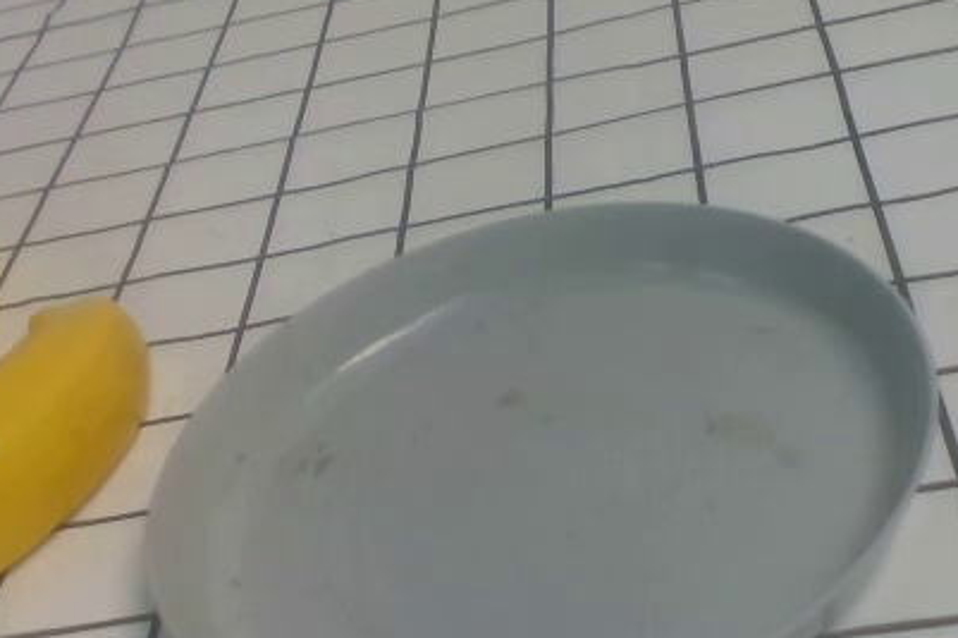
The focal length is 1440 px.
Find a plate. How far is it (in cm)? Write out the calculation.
Position in the image: (562, 474)
Endpoints: (158, 601), (933, 374)
Size in pixels = √((933 - 158)² + (601 - 374)²) = 808 px
True size ≈ 18.6 cm
Depth = focal length · true size / size in pixels = 1440 · 18.6 / 808 = 33.1 cm
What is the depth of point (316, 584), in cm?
35.0
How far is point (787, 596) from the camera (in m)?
0.312
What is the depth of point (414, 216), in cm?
47.4
